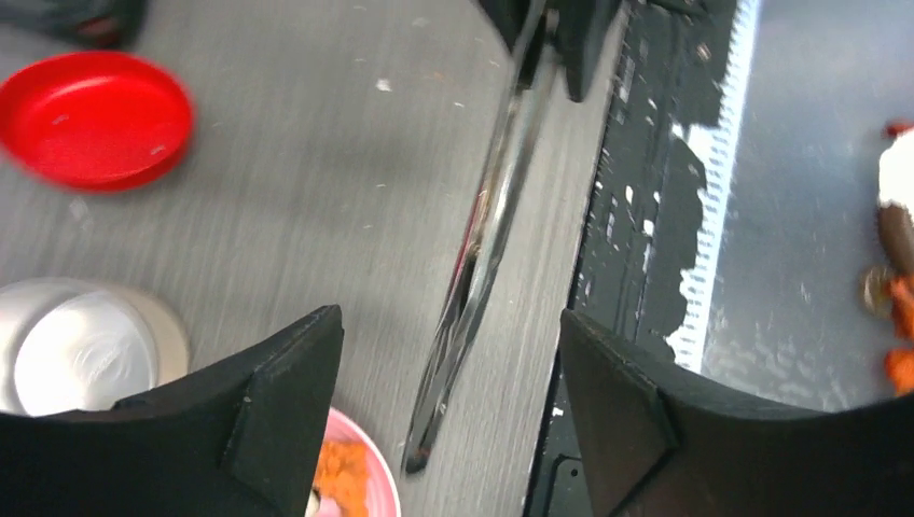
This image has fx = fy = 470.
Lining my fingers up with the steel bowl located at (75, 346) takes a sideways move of 26.1 centimetres to the left.
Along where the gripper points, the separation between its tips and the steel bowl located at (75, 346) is 7.7 centimetres.
